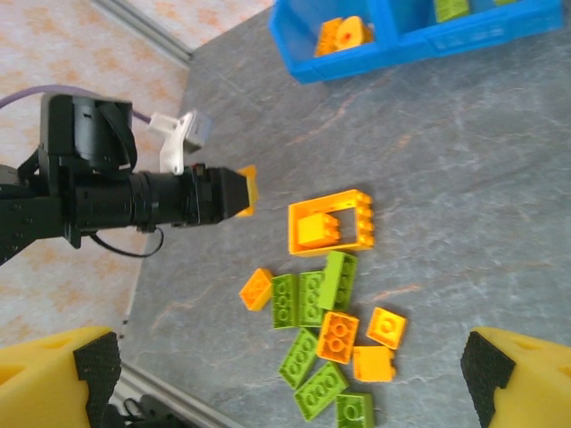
### What's the real length of the small orange brick located at (256, 292), longest dimension?
[A] 4 cm [B] 8 cm [C] 11 cm [D] 6 cm
D

### Width of the small orange brick located at (256, 292) greater than 2 cm?
[A] Yes [B] No
A

### Hey, which is nearer the camera, the small orange brick located at (256, 292) or the blue bin?
[A] the small orange brick [B] the blue bin
B

